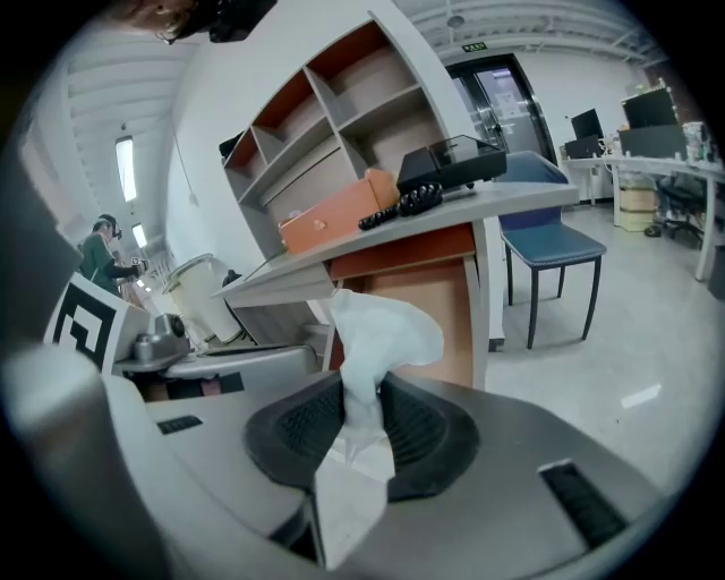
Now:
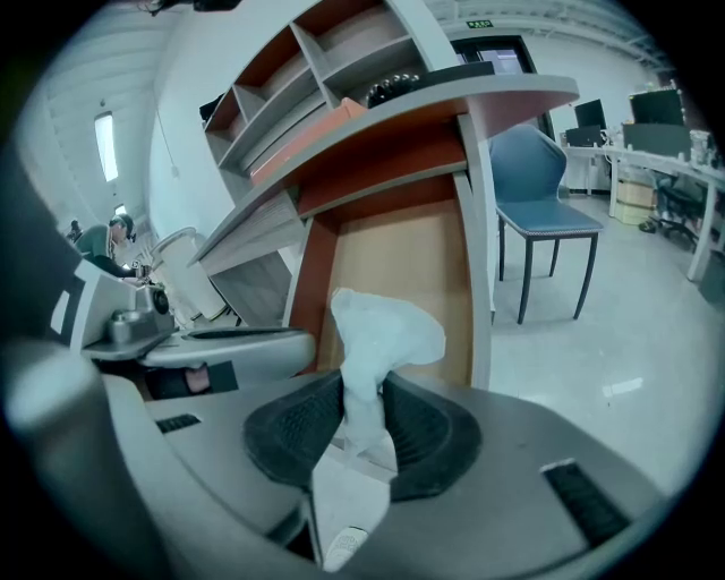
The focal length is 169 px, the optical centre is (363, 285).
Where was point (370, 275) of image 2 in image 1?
hidden
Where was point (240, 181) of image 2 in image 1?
[260, 216]
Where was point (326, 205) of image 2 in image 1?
[356, 274]
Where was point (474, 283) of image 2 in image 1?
[473, 357]
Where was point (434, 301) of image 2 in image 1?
[445, 358]
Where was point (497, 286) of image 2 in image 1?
[506, 311]
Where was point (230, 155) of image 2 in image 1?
[250, 193]
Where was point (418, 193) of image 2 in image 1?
[432, 262]
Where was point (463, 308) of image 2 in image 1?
[468, 364]
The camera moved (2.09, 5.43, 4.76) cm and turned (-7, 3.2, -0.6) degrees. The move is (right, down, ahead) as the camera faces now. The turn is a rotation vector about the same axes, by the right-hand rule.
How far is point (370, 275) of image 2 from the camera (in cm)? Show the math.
Same point in image 1: hidden, so can't triangulate
Estimated depth: about 21.6 cm
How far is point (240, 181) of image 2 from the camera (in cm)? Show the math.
Same point in image 1: (260, 216)
Lens distortion: too large to triangulate
Estimated depth: about 66.1 cm
